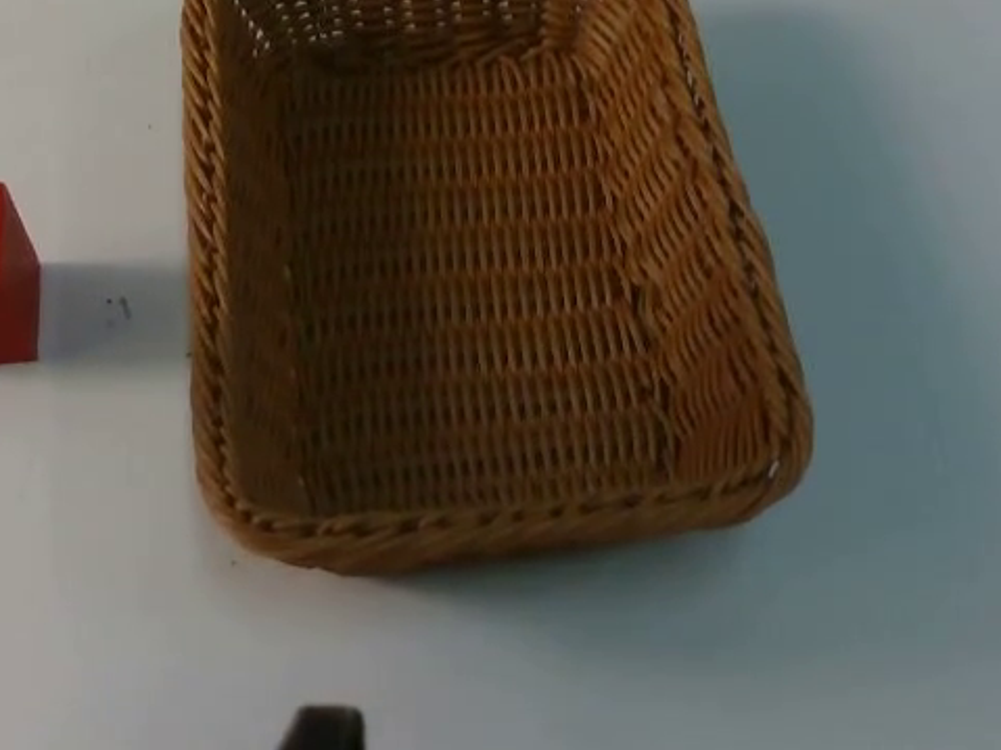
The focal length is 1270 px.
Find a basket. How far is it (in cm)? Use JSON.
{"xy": [492, 322], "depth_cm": 50.7}
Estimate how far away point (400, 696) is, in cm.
43.5
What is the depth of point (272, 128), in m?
0.55
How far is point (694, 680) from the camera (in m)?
0.44
